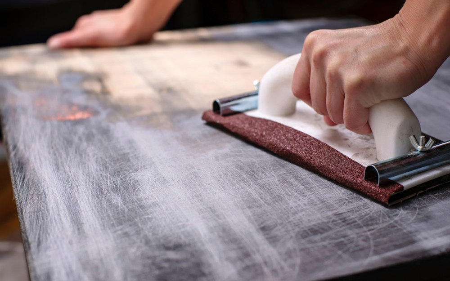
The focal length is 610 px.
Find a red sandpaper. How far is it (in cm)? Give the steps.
Location: (303, 152)
Edges: (208, 110), (400, 191)
Size in pixels = √((400 - 208)² + (191 - 110)²) = 208 px
True size ≈ 18.9 cm
Depth = focal length × true size / size in pixels = 610 × 18.9 / 208 = 55.4 cm
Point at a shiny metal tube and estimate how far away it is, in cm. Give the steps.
Location: (236, 104)
Edges: (212, 109), (257, 99)
Size in pixels = √((257 - 212)² + (109 - 99)²) = 46 px
True size ≈ 4.8 cm
Depth = focal length × true size / size in pixels = 610 × 4.8 / 46 = 63.7 cm
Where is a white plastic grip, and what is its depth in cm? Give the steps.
Location: (380, 114)
Edges: (260, 82), (417, 136)
Size in pixels = √((417 - 260)² + (136 - 82)²) = 166 px
True size ≈ 14.4 cm
Depth = focal length × true size / size in pixels = 610 × 14.4 / 166 = 52.9 cm
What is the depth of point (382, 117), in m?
0.529
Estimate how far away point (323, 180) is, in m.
0.529
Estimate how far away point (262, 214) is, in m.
0.487
